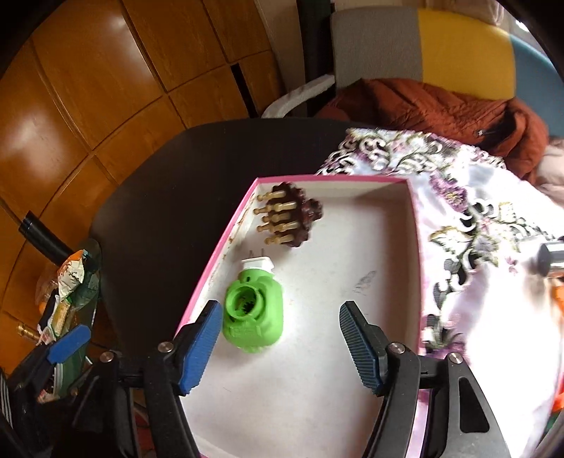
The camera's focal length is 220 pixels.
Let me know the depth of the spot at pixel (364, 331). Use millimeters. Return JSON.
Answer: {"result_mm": 84}
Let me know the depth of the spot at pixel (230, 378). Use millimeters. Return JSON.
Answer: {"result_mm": 159}
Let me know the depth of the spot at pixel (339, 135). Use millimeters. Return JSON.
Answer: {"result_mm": 337}
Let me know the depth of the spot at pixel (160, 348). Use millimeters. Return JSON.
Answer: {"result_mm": 70}
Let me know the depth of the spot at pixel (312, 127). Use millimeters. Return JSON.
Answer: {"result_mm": 378}
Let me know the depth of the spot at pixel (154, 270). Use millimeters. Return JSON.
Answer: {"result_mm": 273}
